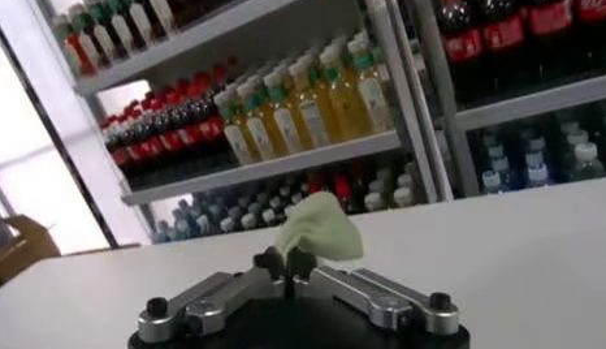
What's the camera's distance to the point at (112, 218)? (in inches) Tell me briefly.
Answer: The distance between the lens and the point at (112, 218) is 96.3 inches.
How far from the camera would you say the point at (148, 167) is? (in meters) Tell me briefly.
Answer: In this image, the depth of the point at (148, 167) is roughly 1.237 meters.
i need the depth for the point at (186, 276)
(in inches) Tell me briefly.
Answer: The point at (186, 276) has a depth from the camera of 19.8 inches.
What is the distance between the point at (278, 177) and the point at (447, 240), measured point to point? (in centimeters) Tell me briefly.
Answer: A string stretched from the point at (278, 177) to the point at (447, 240) would measure 95.9 centimeters.
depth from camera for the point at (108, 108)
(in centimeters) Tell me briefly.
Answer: The point at (108, 108) is at a depth of 207.0 centimeters.
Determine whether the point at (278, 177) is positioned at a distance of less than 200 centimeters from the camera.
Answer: yes
